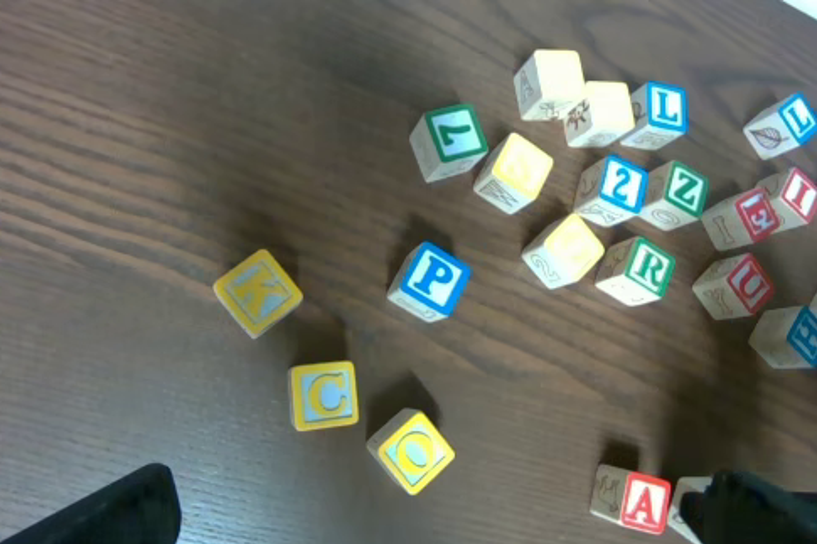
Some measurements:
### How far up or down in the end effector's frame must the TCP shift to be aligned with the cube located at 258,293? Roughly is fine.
down 35 mm

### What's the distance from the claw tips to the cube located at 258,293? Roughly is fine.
182 mm

